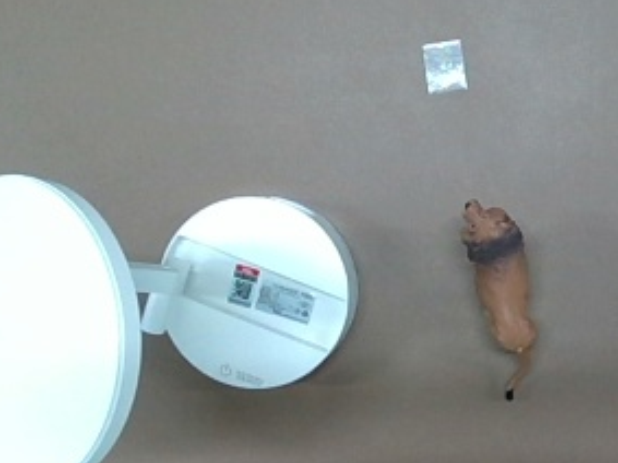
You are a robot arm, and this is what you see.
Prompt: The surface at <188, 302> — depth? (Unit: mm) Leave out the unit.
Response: 529

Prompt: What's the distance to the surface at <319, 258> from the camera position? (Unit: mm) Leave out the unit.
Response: 511

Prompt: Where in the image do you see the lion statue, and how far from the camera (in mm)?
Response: <501, 282>, 470 mm

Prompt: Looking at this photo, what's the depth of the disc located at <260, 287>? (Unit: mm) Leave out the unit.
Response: 526

